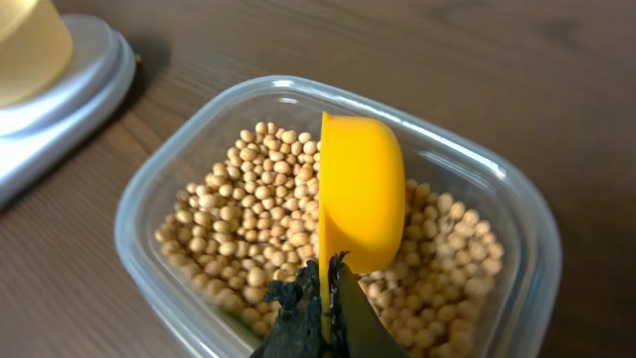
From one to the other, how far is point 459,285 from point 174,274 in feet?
0.36

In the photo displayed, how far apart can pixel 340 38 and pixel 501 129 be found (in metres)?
0.16

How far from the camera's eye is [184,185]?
0.15 metres

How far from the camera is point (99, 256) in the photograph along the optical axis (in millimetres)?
210

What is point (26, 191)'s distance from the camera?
0.25 metres

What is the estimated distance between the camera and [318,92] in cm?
15.3

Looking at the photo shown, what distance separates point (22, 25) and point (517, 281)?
1.041 feet

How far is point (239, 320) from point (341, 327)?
7.0 cm

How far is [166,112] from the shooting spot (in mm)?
272

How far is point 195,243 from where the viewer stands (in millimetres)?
141

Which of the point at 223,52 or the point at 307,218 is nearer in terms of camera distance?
the point at 307,218

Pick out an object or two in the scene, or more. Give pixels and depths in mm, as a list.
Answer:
- bright yellow scoop (360, 194): 102 mm

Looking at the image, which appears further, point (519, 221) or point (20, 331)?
point (20, 331)

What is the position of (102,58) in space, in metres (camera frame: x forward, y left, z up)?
(0.263, 0.175, 0.098)

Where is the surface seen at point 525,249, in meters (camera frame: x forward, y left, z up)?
(0.108, -0.071, -0.024)

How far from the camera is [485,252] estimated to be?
4.80 inches

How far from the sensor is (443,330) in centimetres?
11.3
